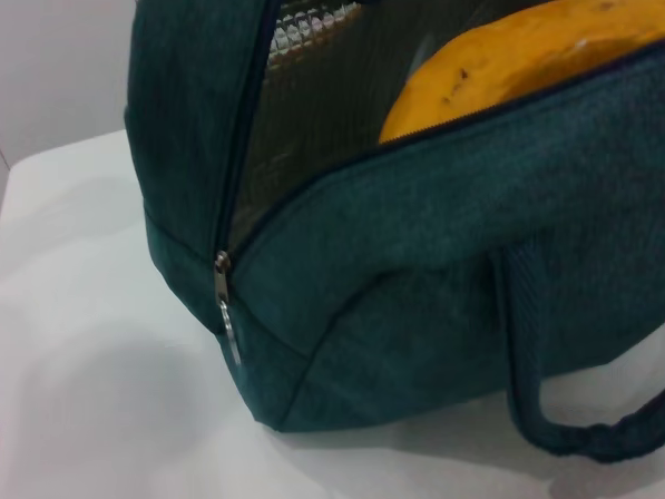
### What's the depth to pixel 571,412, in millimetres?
324 mm

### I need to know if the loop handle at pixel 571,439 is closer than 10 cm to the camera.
nope

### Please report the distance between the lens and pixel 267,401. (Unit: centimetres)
31 cm

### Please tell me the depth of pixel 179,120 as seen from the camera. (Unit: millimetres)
235 mm

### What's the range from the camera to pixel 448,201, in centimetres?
20 cm

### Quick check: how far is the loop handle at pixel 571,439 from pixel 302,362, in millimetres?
109 mm

